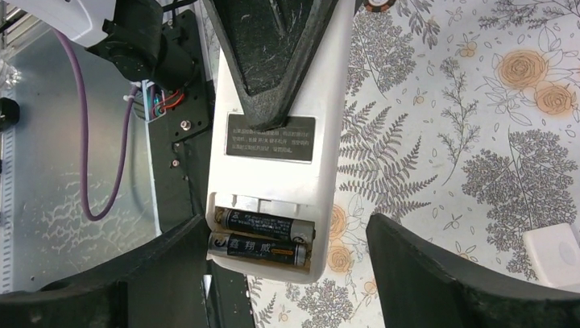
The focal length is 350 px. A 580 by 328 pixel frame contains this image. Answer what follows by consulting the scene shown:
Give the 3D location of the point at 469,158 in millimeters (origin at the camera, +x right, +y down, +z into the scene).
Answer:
(172, -5, 334)

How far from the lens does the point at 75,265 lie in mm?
530

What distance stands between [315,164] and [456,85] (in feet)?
0.923

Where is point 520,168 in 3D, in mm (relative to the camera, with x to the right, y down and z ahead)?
(209, 4, 314)

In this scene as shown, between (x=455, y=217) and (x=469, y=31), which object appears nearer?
(x=455, y=217)

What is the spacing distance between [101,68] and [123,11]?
0.268 metres

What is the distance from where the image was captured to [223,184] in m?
0.144

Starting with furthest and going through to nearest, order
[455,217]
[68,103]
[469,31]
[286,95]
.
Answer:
[68,103] > [469,31] > [455,217] > [286,95]

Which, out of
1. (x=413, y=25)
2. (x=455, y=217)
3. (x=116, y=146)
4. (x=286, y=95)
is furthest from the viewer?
(x=116, y=146)

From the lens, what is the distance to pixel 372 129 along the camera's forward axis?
37.9cm

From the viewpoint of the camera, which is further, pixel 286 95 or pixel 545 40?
pixel 545 40

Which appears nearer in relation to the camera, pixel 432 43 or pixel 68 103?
pixel 432 43

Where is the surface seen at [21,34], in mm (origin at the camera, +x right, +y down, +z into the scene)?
(-575, -277, 747)

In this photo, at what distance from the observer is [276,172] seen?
0.138m

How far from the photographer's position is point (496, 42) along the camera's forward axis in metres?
0.346

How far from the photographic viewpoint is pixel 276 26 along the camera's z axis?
129 mm

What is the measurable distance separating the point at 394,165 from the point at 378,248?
0.243 m

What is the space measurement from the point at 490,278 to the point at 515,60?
0.332 meters

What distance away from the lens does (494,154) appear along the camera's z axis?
0.325 metres

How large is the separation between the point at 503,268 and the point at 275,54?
292mm

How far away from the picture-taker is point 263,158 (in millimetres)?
139

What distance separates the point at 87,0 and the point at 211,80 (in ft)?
0.579

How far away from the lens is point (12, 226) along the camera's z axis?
0.622 meters
